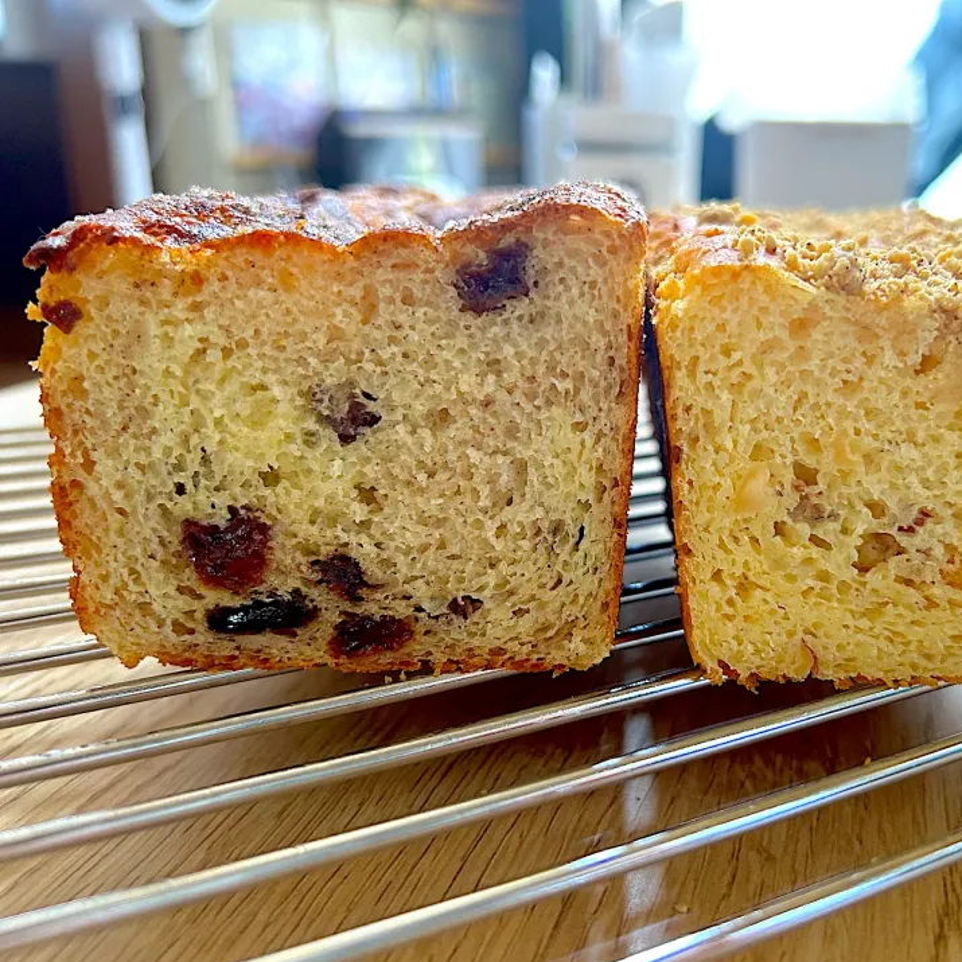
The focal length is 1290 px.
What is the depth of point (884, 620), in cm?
18.6
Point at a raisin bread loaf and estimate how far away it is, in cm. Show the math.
Pixel: (345, 427)
Opposite edges: (49, 427), (635, 416)
Size in pixels = sqrt((635 - 49)^2 + (427 - 416)^2) = 586 px
Real size: about 8.2 cm
Depth = focal length * real size / size in pixels = 1290 * 8.2 / 586 = 18.1 cm
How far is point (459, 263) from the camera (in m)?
0.17
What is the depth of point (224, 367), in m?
0.18
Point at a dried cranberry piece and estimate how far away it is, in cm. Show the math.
Pixel: (264, 615)
Opposite edges: (206, 622), (315, 608)
Size in pixels = sqrt((315 - 206)^2 + (622 - 608)^2) = 110 px
Real size: about 1.6 cm
Depth = focal length * real size / size in pixels = 1290 * 1.6 / 110 = 18.8 cm
